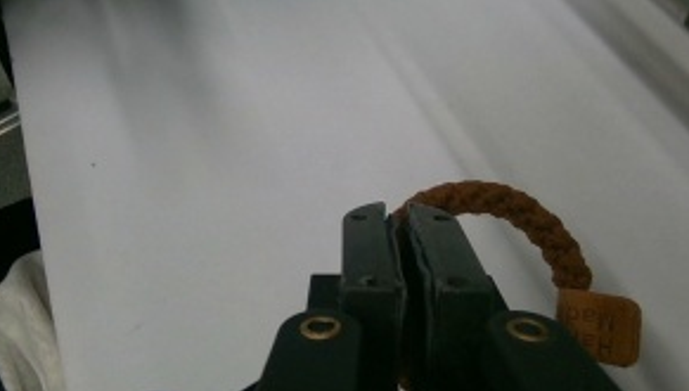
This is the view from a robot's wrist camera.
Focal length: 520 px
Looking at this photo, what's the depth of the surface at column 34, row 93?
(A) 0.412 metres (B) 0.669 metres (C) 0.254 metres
C
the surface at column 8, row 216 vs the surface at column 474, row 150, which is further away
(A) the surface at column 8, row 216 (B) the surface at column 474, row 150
A
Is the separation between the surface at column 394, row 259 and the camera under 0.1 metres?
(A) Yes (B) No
A
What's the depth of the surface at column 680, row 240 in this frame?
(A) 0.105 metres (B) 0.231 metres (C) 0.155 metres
C
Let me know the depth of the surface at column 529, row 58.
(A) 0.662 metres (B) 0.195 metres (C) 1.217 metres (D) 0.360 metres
B
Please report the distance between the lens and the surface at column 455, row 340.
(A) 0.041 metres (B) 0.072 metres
B
